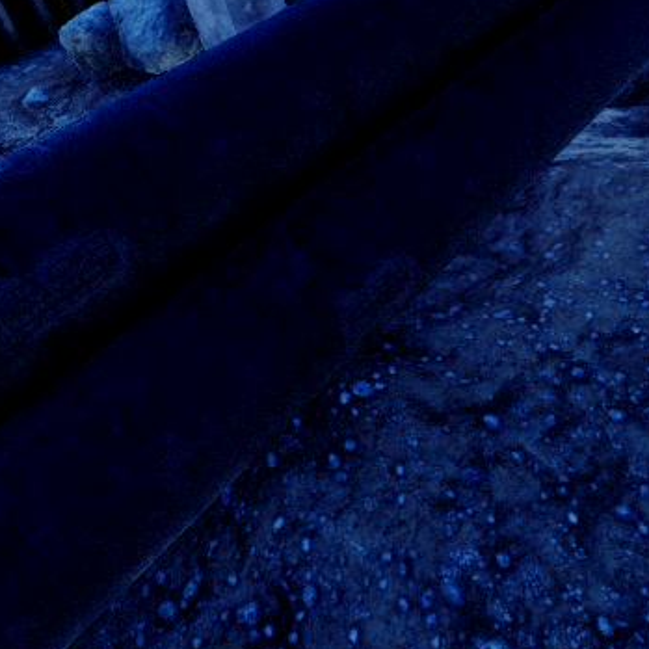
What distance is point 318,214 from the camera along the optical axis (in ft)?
7.92

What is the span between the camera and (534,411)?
290 centimetres

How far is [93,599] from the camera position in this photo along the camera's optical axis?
6.41ft

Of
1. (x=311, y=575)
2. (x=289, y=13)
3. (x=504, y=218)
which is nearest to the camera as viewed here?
(x=289, y=13)

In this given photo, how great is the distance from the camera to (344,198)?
2456mm

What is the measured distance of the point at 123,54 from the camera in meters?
5.91

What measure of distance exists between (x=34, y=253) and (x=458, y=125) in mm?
1920

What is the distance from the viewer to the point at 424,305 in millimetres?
3461

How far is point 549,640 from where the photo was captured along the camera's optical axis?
93.9 inches

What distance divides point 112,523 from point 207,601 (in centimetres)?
95

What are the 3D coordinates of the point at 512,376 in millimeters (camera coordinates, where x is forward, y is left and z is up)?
(3037, -923, -228)

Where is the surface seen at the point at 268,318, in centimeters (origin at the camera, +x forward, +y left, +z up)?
(217, 21, 4)

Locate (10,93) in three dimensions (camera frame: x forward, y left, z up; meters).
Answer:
(6.23, 3.51, 2.59)

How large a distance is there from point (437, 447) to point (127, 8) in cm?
543

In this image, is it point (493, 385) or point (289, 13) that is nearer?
point (289, 13)

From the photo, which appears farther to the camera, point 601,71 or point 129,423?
point 601,71

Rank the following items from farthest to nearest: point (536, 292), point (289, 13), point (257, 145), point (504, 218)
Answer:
point (504, 218) > point (536, 292) > point (289, 13) > point (257, 145)

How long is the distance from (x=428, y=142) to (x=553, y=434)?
1437mm

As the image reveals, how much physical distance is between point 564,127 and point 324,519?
89.1 inches

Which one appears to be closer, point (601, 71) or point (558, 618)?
point (558, 618)

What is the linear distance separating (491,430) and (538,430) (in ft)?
0.68

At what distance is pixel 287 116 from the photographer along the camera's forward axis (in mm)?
2169

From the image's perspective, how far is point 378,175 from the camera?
253 centimetres
